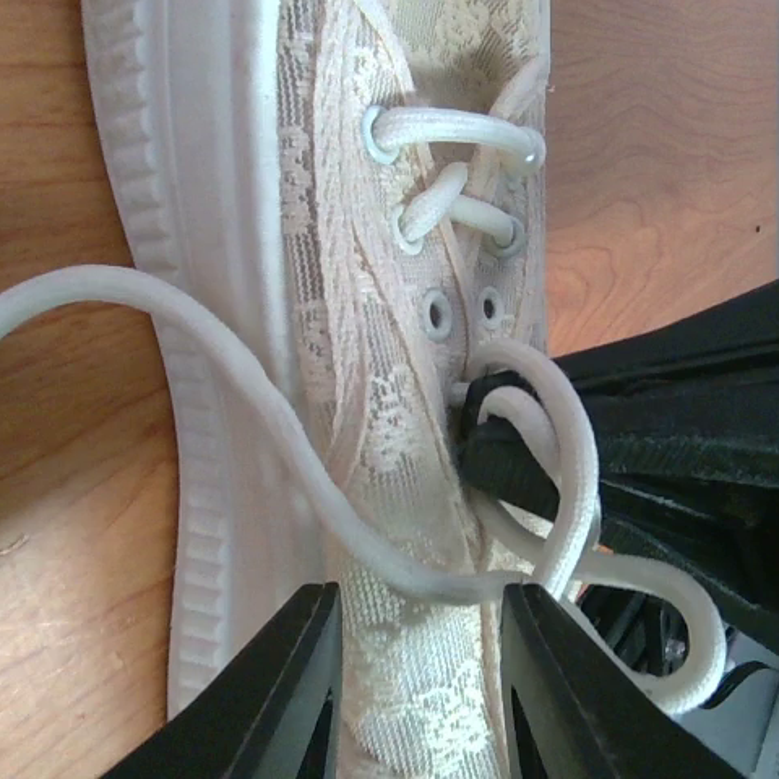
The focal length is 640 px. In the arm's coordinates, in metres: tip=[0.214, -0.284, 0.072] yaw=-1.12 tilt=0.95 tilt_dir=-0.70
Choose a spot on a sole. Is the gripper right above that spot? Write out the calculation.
Sole: at (182, 72)
Going straight down, the gripper lands at: (386, 608)
Gap right in the picture ≈ -0.017 m
Gap up in the picture ≈ 0.082 m
Picture right, in the arm's axes = (cos(yaw), sin(yaw)) = (cos(-1.12), sin(-1.12)) = (0.436, -0.900)
Picture up, in the arm's axes = (-sin(yaw), cos(yaw)) = (0.900, 0.436)
Move = gap right * picture right + gap up * picture up = -0.017 * (0.436, -0.900) + 0.082 * (0.900, 0.436) = (0.066, 0.051) m
Goal = tip + move = (0.214, -0.284) + (0.066, 0.051) = (0.280, -0.233) m
Length of the move = sqrt(0.066^2 + 0.051^2) = 0.083 m
Lined up (within 0.02 m)? 0.083 >= 0.02, so no
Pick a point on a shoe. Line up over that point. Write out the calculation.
Shoe: at (325, 163)
Going straight down, the gripper lands at: (386, 608)
Gap right in the picture ≈ -0.006 m
Gap up in the picture ≈ 0.067 m
Picture right, in the arm's axes = (cos(yaw), sin(yaw)) = (cos(-1.12), sin(-1.12)) = (0.436, -0.900)
Picture up, in the arm's axes = (-sin(yaw), cos(yaw)) = (0.900, 0.436)
Move = gap right * picture right + gap up * picture up = -0.006 * (0.436, -0.900) + 0.067 * (0.900, 0.436) = (0.058, 0.035) m
Goal = tip + move = (0.214, -0.284) + (0.058, 0.035) = (0.272, -0.249) m
Length of the move = sqrt(0.058^2 + 0.035^2) = 0.068 m
Lined up before moving (within 0.02 m)? 0.068 >= 0.02, so no
